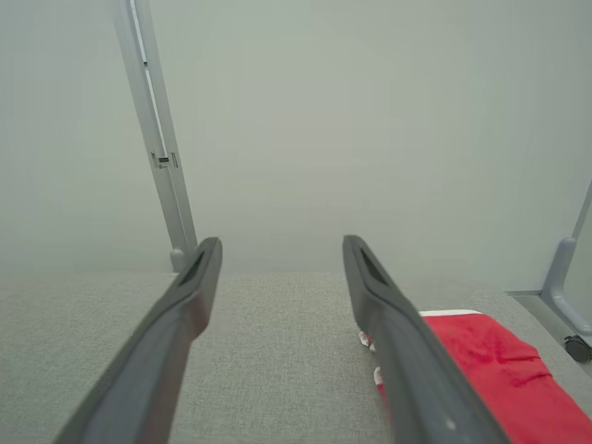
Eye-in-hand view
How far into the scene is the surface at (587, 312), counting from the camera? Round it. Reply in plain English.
33 inches.
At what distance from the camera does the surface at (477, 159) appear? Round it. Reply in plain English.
Roughly 27 inches.
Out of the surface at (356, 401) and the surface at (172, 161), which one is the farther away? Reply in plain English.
Farther: the surface at (172, 161)
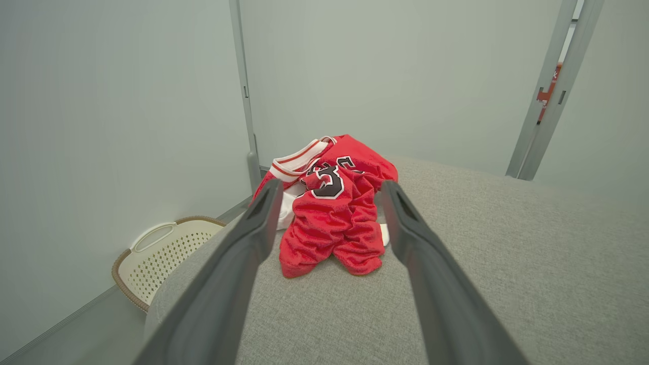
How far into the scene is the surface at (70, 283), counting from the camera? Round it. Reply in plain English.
19 inches.
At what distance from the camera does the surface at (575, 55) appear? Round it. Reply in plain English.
Roughly 23 inches.
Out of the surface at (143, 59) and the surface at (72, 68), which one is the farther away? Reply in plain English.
Farther: the surface at (143, 59)
